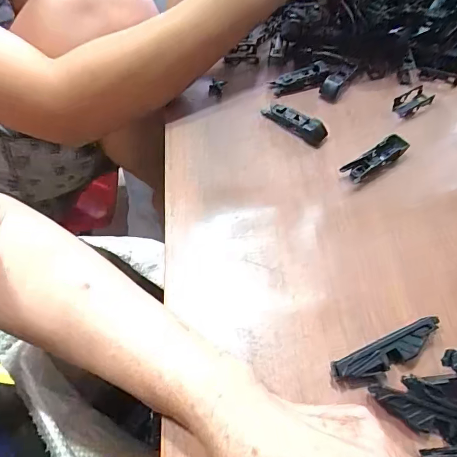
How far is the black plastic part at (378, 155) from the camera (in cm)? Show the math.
Edges: (349, 178), (406, 140)
Actual size ~ 6.0 cm
Size in pixels = sqrt((406 - 349)**2 + (178 - 140)**2) = 69 px
Focal length ~ 410 px
Distance from the camera = focal length * actual size / size in pixels = 410 * 6.0 / 69 = 35.7 cm
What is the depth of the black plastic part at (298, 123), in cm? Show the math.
Edges: (270, 105), (324, 139)
Actual size ~ 6.2 cm
Size in pixels = sqrt((324 - 270)**2 + (139 - 105)**2) = 64 px
Distance from the camera = focal length * actual size / size in pixels = 410 * 6.2 / 64 = 39.7 cm
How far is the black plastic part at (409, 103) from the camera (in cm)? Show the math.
Edges: (398, 115), (434, 94)
Actual size ~ 4.2 cm
Size in pixels = sqrt((434 - 398)**2 + (115 - 94)**2) = 42 px
Distance from the camera = focal length * actual size / size in pixels = 410 * 4.2 / 42 = 41.0 cm
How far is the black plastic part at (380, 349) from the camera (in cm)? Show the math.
Edges: (333, 377), (438, 326)
Actual size ~ 7.8 cm
Size in pixels = sqrt((438 - 333)**2 + (377 - 326)**2) = 117 px
Distance from the camera = focal length * actual size / size in pixels = 410 * 7.8 / 117 = 27.3 cm
